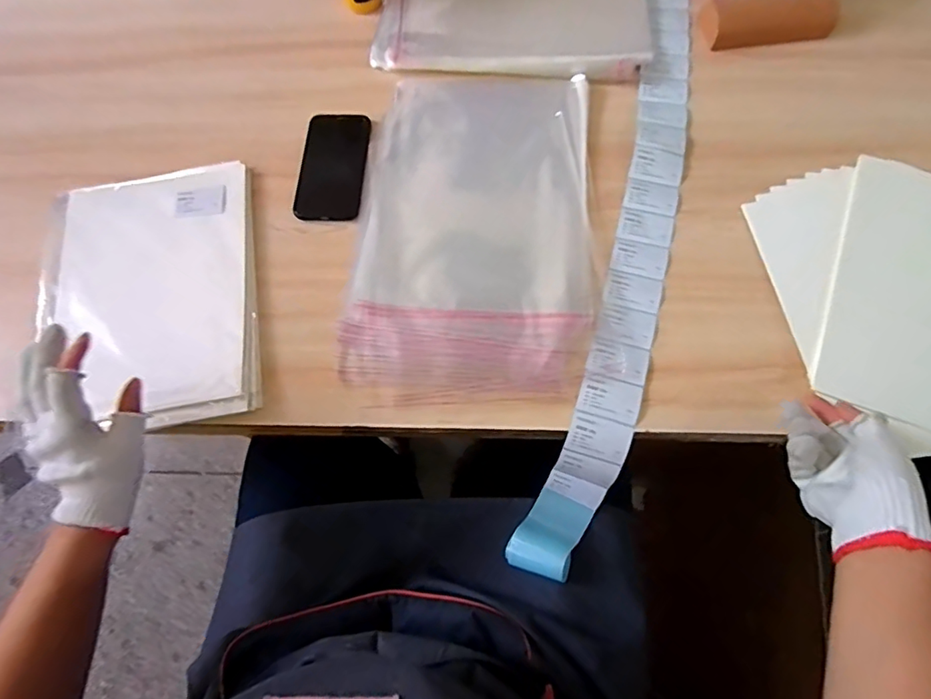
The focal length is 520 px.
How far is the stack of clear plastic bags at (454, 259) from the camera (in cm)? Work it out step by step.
Opposite edges: (462, 78), (462, 401)
True span across the view ≈ 36.0 cm
Apparent span = 401 - 78 = 323 px
Distance from the camera = focal length * true span / apparent span = 520 * 36.0 / 323 = 58.0 cm
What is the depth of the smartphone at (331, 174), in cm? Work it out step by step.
Opposite edges: (340, 115), (323, 222)
True span across the view ≈ 13.0 cm
Apparent span = sqrt((340 - 323)^2 + (222 - 115)^2) = 108 px
Distance from the camera = focal length * true span / apparent span = 520 * 13.0 / 108 = 62.6 cm
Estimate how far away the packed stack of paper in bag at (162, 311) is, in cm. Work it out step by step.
Opposite edges: (147, 177), (148, 429)
True span across the view ≈ 26.8 cm
Apparent span = sqrt((148 - 147)^2 + (429 - 177)^2) = 252 px
Distance from the camera = focal length * true span / apparent span = 520 * 26.8 / 252 = 55.3 cm
